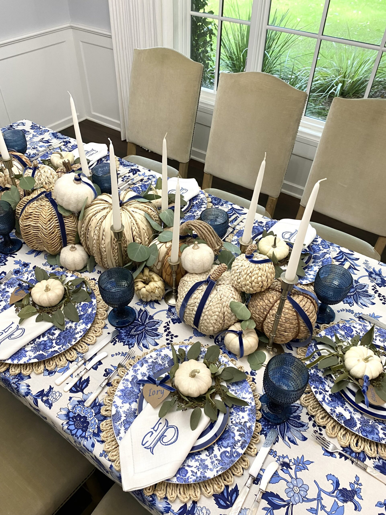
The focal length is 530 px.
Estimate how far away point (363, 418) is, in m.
1.212
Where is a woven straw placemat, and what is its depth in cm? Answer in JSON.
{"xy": [179, 488], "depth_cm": 111.1}
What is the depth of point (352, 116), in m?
1.952
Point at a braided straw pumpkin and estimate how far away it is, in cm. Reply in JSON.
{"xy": [103, 223], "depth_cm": 144.9}
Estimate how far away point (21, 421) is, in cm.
153.8
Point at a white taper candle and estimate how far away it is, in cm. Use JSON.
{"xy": [301, 234], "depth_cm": 107.5}
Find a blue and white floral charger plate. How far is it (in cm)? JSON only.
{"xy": [199, 458], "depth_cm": 114.2}
